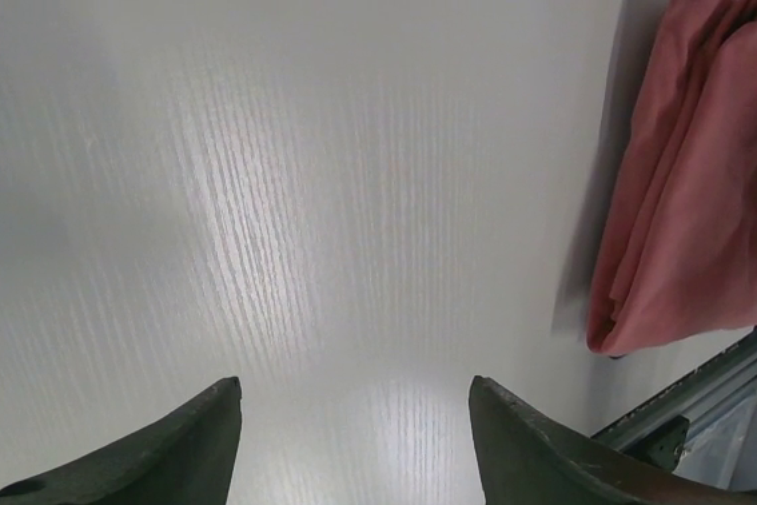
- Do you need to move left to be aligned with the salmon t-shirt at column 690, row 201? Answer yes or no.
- No
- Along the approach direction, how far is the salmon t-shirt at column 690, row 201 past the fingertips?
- Close to 164 millimeters.
